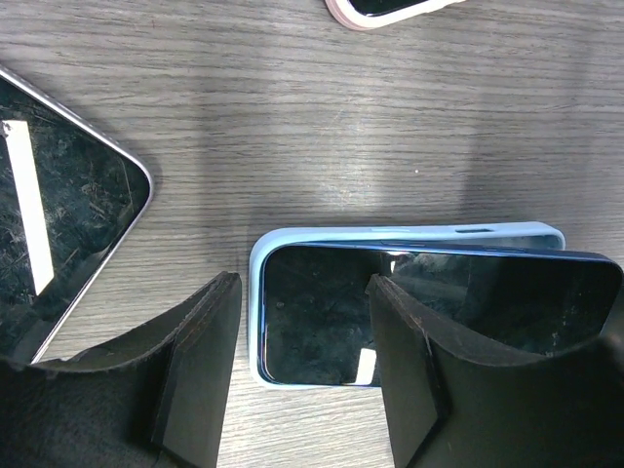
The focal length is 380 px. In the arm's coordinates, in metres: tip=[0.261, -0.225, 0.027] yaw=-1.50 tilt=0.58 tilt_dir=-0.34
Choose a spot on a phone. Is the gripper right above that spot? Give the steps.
Phone: at (74, 190)
Going straight down, the gripper lands at: (304, 282)
Offset right in the image: about -0.075 m
Offset up in the image: about 0.039 m
Image right, in the arm's axes = (cos(yaw), sin(yaw)) = (cos(-1.50), sin(-1.50)) = (0.071, -0.997)
Image up, in the arm's axes = (-sin(yaw), cos(yaw)) = (0.997, 0.071)
Move = offset right * image right + offset up * image up = -0.075 * (0.071, -0.997) + 0.039 * (0.997, 0.071) = (0.034, 0.078) m
New position = tip + move = (0.261, -0.225) + (0.034, 0.078) = (0.295, -0.147) m
Length of the move = sqrt(0.034^2 + 0.078^2) = 0.085 m
Lined up (within 0.02 m)? 0.085 >= 0.02, so no
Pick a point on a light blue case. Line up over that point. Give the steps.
Light blue case: at (531, 234)
Going straight down, the gripper lands at: (304, 282)
Offset right in the image: about 0.106 m
Offset up in the image: about 0.012 m
Image right, in the arm's axes = (cos(yaw), sin(yaw)) = (cos(-1.50), sin(-1.50)) = (0.071, -0.997)
Image up, in the arm's axes = (-sin(yaw), cos(yaw)) = (0.997, 0.071)
Move = offset right * image right + offset up * image up = 0.106 * (0.071, -0.997) + 0.012 * (0.997, 0.071) = (0.019, -0.105) m
New position = tip + move = (0.261, -0.225) + (0.019, -0.105) = (0.280, -0.330) m
Length of the move = sqrt(0.019^2 + (-0.105)^2) = 0.107 m
Lined up to begin with (within 0.02 m)? 0.107 >= 0.02, so no
